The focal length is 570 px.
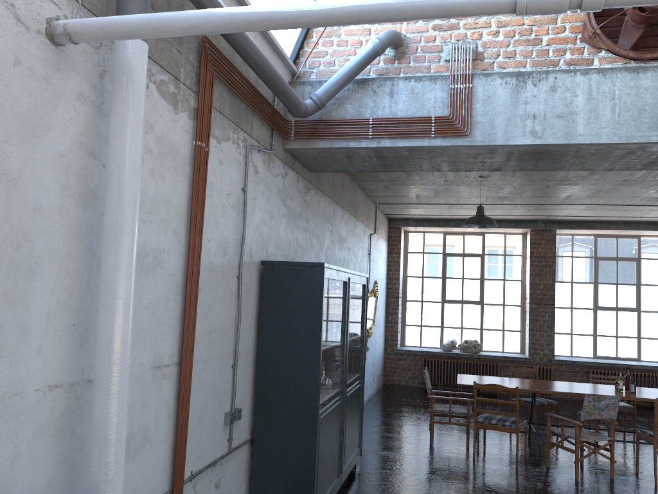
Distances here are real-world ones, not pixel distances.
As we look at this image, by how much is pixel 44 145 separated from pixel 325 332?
10.2ft

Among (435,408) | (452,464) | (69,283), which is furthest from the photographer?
(435,408)

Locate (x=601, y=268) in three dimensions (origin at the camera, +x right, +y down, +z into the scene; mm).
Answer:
(6338, 500, 13241)

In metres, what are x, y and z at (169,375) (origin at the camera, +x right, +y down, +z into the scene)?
(-0.98, 0.78, 3.48)

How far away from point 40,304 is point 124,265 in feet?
1.21

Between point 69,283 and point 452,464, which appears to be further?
point 452,464

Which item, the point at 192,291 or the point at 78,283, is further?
the point at 192,291

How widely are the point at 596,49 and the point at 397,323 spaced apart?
910 cm

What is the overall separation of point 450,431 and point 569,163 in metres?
4.91

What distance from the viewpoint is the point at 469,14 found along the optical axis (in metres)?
2.05

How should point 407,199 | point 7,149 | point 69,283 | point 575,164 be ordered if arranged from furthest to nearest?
point 407,199, point 575,164, point 69,283, point 7,149

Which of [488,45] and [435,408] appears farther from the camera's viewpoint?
[435,408]

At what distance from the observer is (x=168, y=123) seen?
11.1 feet

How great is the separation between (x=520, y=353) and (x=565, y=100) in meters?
9.59

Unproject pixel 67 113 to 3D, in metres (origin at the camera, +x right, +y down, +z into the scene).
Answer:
(-1.16, -0.59, 2.54)

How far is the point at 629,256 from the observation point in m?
13.1

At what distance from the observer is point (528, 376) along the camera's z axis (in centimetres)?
1266

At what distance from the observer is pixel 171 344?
11.5 feet

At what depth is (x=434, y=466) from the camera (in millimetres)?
6961

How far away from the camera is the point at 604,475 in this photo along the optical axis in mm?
6897

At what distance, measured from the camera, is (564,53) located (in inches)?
202

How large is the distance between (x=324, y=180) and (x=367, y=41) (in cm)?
208

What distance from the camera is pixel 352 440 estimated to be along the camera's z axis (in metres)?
6.35
